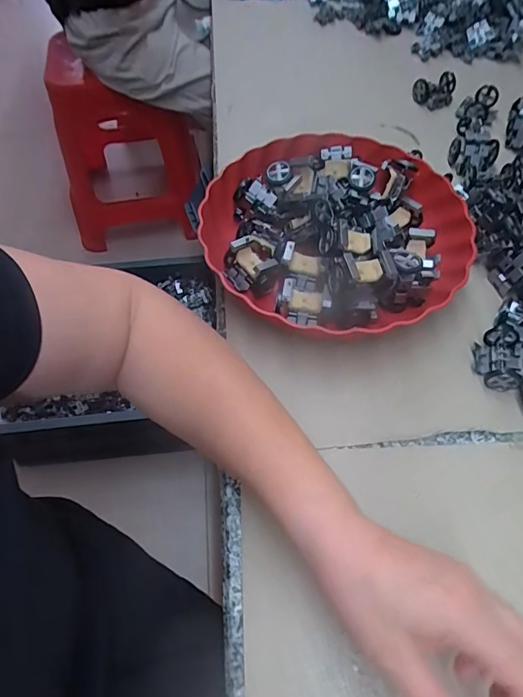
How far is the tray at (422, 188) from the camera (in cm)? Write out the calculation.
Edges: (197, 235), (475, 235)
Real span ≈ 26.5 cm
Span in the image = 475 - 197 = 278 px
Focal length ≈ 460 px
Distance = focal length × real span / span in the image = 460 × 26.5 / 278 = 43.8 cm
